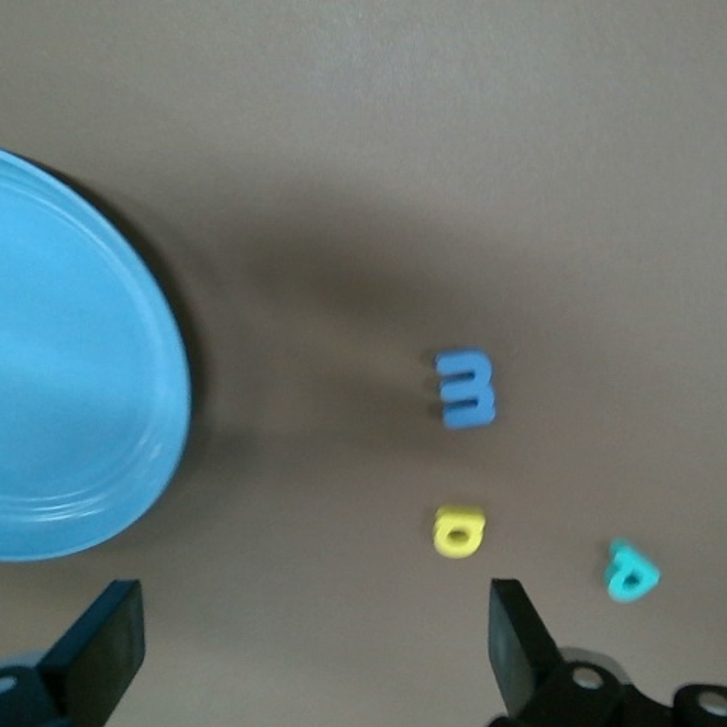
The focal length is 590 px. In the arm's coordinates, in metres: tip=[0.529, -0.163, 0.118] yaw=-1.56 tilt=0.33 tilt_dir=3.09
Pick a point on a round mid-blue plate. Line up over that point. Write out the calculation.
Round mid-blue plate: pixel (28, 394)
Going straight down, the gripper lands at: (337, 394)
Error right in the picture ~ -0.146 m
Error up in the picture ~ 0.004 m
Picture right, in the arm's axes = (cos(yaw), sin(yaw)) = (cos(-1.56), sin(-1.56)) = (0.011, -1.000)
Picture up, in the arm's axes = (-sin(yaw), cos(yaw)) = (1.000, 0.011)
Move = error right * picture right + error up * picture up = -0.146 * (0.011, -1.000) + 0.004 * (1.000, 0.011) = (0.002, 0.146) m
Goal = tip + move = (0.529, -0.163) + (0.002, 0.146) = (0.531, -0.017) m
Distance to move = sqrt(0.002**2 + 0.146**2) = 0.146 m
Lined up before moving (within 0.02 m)? 0.146 >= 0.02, so no
